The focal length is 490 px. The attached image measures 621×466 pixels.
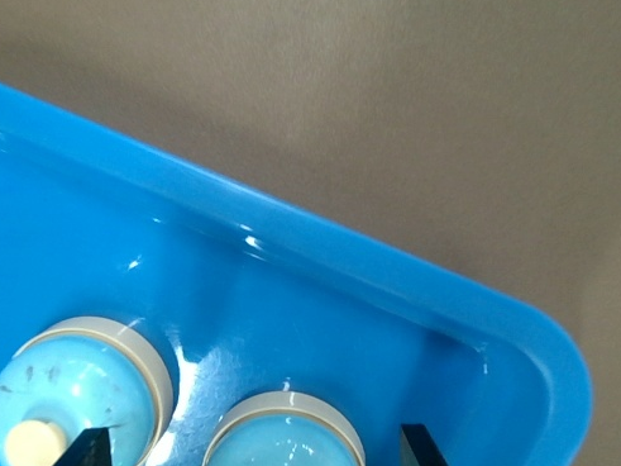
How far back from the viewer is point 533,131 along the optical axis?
0.604 feet

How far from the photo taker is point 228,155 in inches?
7.38

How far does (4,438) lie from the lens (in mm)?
155

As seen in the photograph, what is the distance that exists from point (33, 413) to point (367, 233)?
0.439 feet

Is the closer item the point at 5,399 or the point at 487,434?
the point at 5,399

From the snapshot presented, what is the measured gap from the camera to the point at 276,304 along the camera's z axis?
191 mm

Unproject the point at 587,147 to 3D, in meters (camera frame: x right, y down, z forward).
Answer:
(0.101, -0.031, 0.184)

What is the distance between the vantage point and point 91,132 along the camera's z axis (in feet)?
0.516

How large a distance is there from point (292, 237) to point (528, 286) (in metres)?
0.097

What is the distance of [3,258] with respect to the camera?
0.623ft

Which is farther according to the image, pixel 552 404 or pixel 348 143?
pixel 348 143

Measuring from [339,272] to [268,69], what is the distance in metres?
0.081

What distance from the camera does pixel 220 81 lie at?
185 mm

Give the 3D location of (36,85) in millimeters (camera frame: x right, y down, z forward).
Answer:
(-106, -57, 186)

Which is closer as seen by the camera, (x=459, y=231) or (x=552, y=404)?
(x=552, y=404)

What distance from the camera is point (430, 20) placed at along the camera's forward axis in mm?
181

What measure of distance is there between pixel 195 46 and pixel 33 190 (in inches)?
3.31

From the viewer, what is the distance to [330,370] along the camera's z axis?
19.3 centimetres

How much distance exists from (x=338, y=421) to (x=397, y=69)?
0.434 ft

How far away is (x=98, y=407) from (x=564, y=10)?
0.703ft

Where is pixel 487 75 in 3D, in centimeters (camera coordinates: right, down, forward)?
(6.4, -5.7, 18.2)
